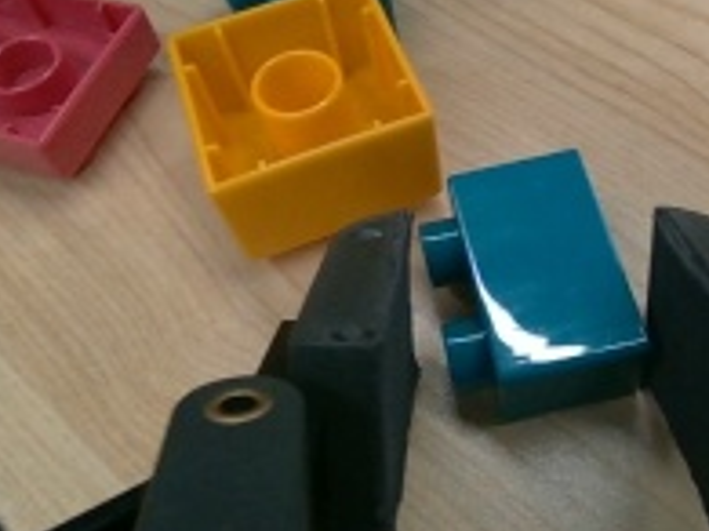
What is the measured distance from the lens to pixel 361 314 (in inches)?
2.88

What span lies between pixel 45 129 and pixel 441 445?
3.28 inches

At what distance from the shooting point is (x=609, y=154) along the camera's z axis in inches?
4.89

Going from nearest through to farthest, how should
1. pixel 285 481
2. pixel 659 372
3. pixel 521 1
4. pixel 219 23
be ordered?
pixel 285 481
pixel 659 372
pixel 219 23
pixel 521 1

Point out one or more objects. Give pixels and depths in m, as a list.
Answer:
- orange square brick [303, 132]: 0.113 m
- small teal plastic brick [539, 278]: 0.088 m

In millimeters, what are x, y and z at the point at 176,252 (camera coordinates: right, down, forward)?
(-27, -2, 130)

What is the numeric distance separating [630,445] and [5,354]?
0.301ft

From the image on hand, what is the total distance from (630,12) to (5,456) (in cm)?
12.4

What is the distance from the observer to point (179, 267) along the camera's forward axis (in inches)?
5.05

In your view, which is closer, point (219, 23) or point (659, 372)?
point (659, 372)

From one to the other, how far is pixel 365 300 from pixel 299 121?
4.3cm

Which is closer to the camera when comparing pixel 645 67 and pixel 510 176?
pixel 510 176

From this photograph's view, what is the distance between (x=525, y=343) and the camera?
0.276 ft

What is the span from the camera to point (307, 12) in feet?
0.395

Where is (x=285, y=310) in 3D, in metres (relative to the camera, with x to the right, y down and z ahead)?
(-0.010, 0.007, 0.121)

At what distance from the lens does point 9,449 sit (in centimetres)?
11.8

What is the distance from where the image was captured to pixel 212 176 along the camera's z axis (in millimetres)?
110

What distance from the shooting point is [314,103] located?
0.121 meters
